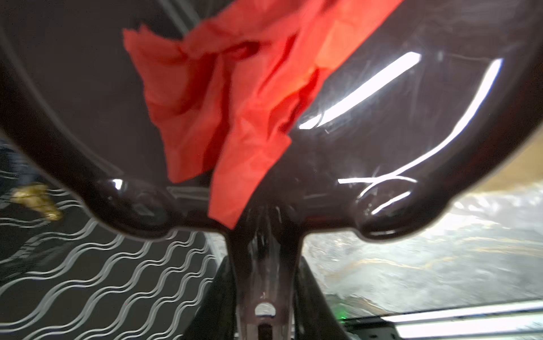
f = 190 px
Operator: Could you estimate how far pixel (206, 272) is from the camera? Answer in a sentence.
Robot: The distance between the lens and pixel (206, 272) is 531 millimeters.
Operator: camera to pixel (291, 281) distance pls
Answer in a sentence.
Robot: The estimated depth of pixel (291, 281) from the camera is 63 millimeters.
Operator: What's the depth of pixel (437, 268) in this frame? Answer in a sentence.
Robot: Pixel (437, 268) sits 322 millimeters from the camera.
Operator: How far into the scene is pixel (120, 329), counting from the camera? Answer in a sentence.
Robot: The depth of pixel (120, 329) is 343 millimeters.
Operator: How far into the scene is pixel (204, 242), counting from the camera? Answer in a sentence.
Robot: Pixel (204, 242) appears at a camera distance of 563 millimeters.
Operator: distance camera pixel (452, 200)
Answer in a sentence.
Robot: The camera sees pixel (452, 200) at a depth of 71 millimeters.
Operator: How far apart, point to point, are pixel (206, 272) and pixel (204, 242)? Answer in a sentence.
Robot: The actual distance between pixel (206, 272) and pixel (204, 242) is close to 76 millimeters.
